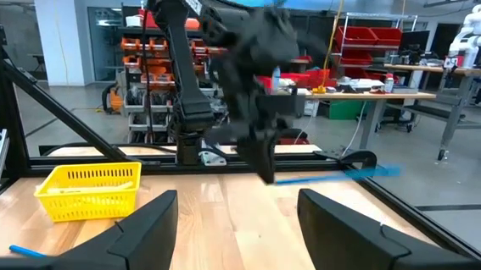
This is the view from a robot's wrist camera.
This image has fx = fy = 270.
Query: What move in the plane perpendicular to the gripper's axis makes the tool tip face the yellow basket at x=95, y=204 head-on (millimeters)? Number only. Positive means right and up.
Result: -196, -173
Query: What's the tool-frame vertical offset between the gripper's line and the blue pen at x=16, y=249 (millimeters)? Number only. Positive means up.
Result: -196
Query: How far forward must the end effector still travel before its fingertips draw level with the blue pen at x=16, y=249 (millimeters)? Number only.
Result: 201
Query: Find the left/right offset of the blue pen at x=16, y=249 relative to the tips of the gripper. [millimeters] Number only. Positive means right.
Result: -276
Query: Along the approach direction, how far must the gripper still advance to reach the yellow basket (millimeters)? Number only.
Result: 280
